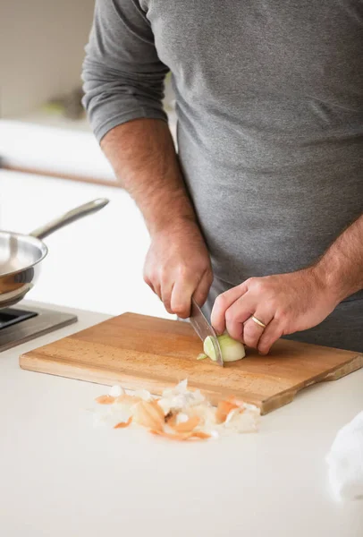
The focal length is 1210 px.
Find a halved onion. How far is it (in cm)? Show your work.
Position in the image: (226, 348)
Endpoints: (203, 345), (245, 352)
Size in the image = √((245 - 203)² + (352 - 345)²) = 43 px
Actual size ≈ 5.5 cm
Depth = focal length · actual size / size in the image = 1210 · 5.5 / 43 = 154.8 cm
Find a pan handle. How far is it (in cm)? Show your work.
Position in the image: (70, 217)
Endpoints: (31, 235), (108, 200)
Size in the image = √((108 - 31)² + (235 - 200)²) = 85 px
Actual size ≈ 12.2 cm
Depth = focal length · actual size / size in the image = 1210 · 12.2 / 85 = 173.7 cm
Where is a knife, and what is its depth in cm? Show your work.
Position in the image: (205, 329)
Endpoints: (191, 299), (223, 366)
Size in the image = √((223 - 191)² + (366 - 299)²) = 74 px
Actual size ≈ 10.0 cm
Depth = focal length · actual size / size in the image = 1210 · 10.0 / 74 = 163.5 cm
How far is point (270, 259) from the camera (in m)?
1.825
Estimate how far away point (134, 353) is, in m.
1.598
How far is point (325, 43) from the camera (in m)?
1.668
